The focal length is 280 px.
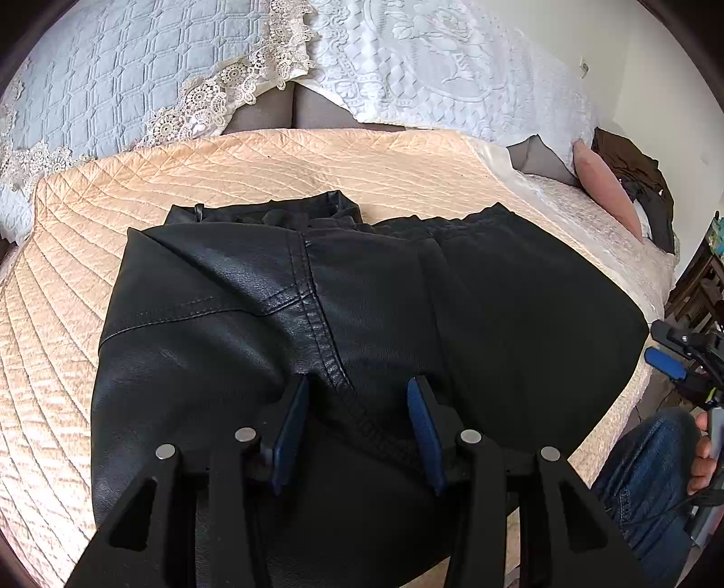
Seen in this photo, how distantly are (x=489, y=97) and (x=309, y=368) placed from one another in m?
0.76

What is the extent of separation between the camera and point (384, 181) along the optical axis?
386 millimetres

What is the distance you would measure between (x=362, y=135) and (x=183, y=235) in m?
0.43

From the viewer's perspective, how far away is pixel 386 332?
0.469ft

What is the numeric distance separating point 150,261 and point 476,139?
24.46 inches

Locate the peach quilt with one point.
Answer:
[68, 316]

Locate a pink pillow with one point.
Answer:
(606, 190)

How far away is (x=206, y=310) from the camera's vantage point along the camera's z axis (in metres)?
0.14

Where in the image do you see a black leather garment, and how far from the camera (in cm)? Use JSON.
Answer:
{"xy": [316, 307], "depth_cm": 14.3}

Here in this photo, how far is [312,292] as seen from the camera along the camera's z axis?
14.6cm

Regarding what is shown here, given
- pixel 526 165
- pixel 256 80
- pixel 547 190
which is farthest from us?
pixel 526 165

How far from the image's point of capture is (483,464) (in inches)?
2.62

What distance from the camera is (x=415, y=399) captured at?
11.4 cm

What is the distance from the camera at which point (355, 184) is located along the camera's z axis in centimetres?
37.3

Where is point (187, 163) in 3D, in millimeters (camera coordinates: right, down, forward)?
(-278, -238, 345)

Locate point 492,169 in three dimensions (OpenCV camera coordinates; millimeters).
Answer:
(283, -293, 480)

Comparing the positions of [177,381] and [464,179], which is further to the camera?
[464,179]

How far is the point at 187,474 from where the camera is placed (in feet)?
0.20

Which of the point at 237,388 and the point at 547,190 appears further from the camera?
the point at 547,190

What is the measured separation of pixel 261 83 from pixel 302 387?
48.6 cm
